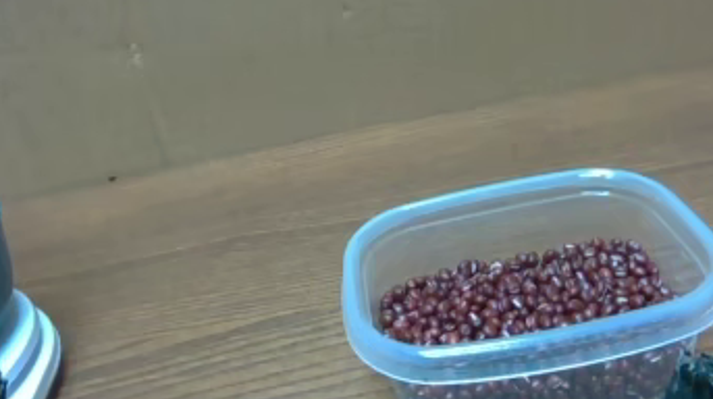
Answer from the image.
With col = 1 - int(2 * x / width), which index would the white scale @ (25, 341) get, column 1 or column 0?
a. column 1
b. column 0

a

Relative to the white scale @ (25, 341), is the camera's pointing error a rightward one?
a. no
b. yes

b

